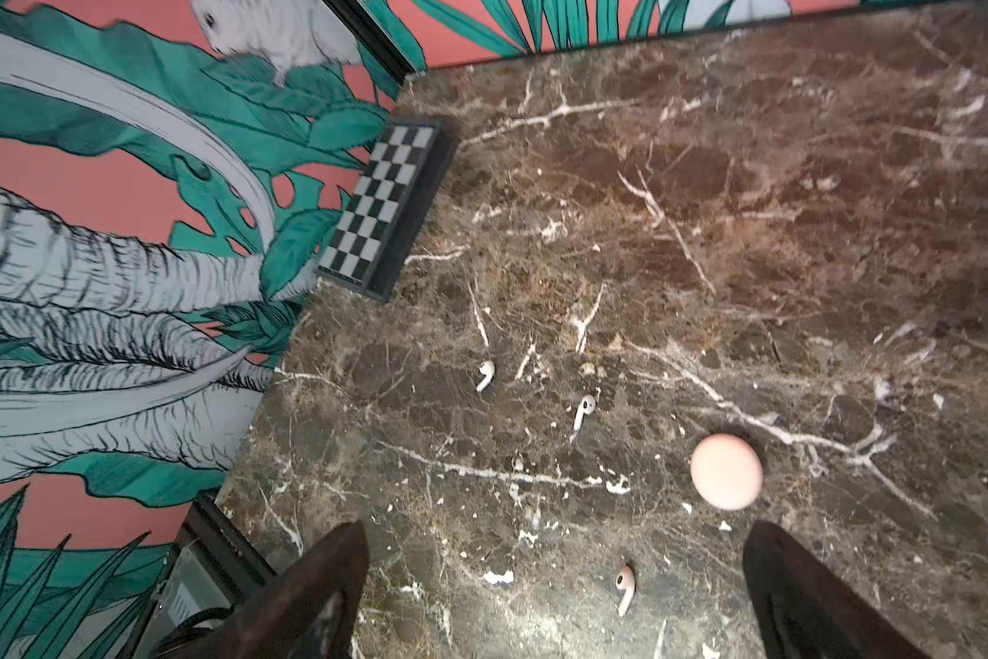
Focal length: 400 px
Which side of the frame, left or right, holds the marble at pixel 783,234?
right
Sweeping your eyes left to right across the picture, which one do you see second, the tiny whitish plastic earbud at pixel 626,578 or the marble?
the marble
Suppose the left side of the image were blacked out. Would the pink round puck be hidden?
no
If the pink round puck gets towed away from the middle of the image, which side goes first, left or right?
right
